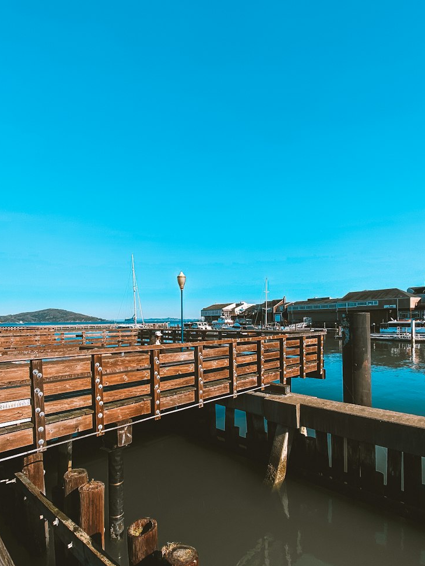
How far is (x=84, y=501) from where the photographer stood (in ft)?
13.9

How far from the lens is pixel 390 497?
23.4 feet

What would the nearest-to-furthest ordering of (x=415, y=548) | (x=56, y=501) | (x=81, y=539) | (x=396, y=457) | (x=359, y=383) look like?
(x=81, y=539) → (x=56, y=501) → (x=415, y=548) → (x=396, y=457) → (x=359, y=383)

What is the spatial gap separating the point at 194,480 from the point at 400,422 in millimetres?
5118

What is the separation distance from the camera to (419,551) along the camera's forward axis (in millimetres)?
5963

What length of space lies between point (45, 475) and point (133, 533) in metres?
7.26

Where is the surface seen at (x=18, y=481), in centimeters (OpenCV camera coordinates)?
(-302, 314, 522)

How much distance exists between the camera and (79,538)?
3551 mm

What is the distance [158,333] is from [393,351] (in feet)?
98.2

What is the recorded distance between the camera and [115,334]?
1864 cm

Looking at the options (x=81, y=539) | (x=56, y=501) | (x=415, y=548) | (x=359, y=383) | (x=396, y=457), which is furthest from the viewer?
(x=359, y=383)

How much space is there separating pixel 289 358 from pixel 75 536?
860 cm

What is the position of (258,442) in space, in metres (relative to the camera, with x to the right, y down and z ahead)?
(1.31, 4.59, 9.66)

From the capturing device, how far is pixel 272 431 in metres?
9.28

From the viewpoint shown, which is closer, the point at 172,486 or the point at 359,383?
the point at 172,486

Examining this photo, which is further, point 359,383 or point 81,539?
point 359,383

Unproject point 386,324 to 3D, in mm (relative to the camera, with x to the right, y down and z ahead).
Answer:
(28740, 7411, 58872)

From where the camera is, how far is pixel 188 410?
40.3ft

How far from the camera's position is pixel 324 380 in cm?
2188

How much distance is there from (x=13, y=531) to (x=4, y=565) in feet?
22.9

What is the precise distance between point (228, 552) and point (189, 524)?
1086 millimetres

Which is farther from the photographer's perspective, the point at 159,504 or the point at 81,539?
the point at 159,504

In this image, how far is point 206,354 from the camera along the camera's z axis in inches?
336
